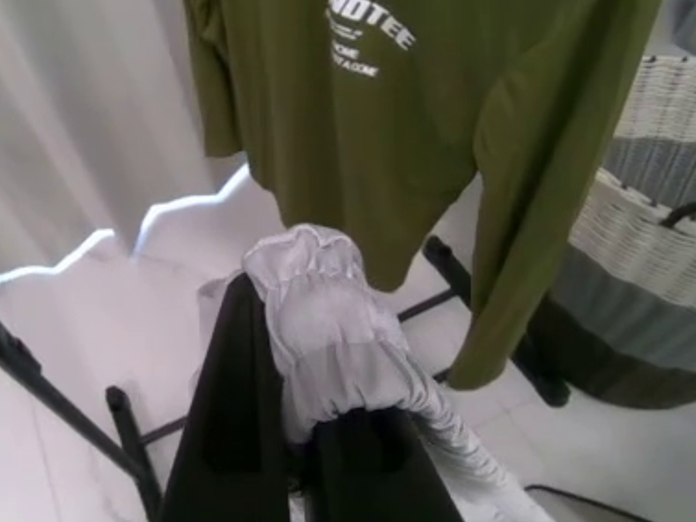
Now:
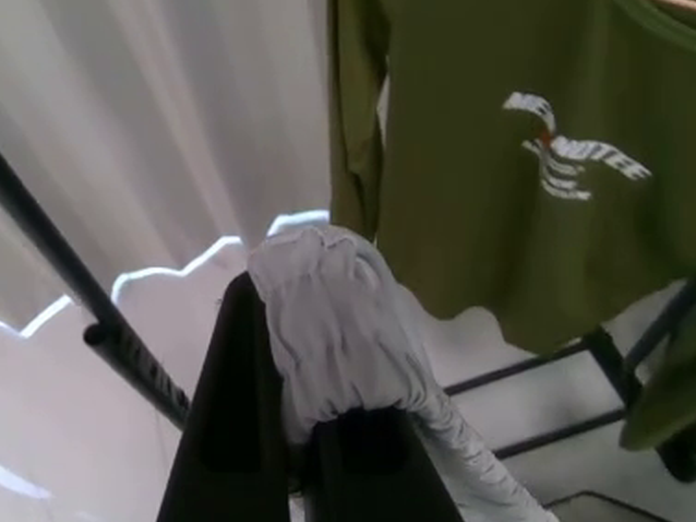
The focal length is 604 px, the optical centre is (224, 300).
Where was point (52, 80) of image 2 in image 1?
out of view
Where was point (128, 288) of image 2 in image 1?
[0, 292]
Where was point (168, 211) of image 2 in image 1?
[31, 202]
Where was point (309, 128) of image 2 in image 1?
[165, 104]
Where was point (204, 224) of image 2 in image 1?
[72, 215]
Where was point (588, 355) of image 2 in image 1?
[458, 302]
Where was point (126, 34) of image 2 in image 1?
out of view
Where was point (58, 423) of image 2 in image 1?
out of view
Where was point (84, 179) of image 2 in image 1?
out of view
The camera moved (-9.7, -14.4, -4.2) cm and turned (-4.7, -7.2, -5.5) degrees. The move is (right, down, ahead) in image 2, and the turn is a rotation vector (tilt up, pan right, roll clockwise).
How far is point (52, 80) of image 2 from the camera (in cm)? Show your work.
Match in image 1: out of view, so can't triangulate
Depth ≈ 99.6 cm
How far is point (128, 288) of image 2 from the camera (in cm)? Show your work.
Match in image 1: (0, 292)
Lens distortion: small
Corrected for the turn = (0, 292) rotated by (4.7, 7.2, 5.5) degrees = (86, 226)
Shift in y = 226 - 288 = -62 px
Pixels from centre = 226 - 300 = -74 px
Depth = (focal length × move down - pixels from centre × move ahead) / shift = (604 × (-14.4) - (-74) × (-4.2)) / (-62) = (-8697.6 - 310.8) / (-62) = -9008.4 / (-62) = 145.3 cm
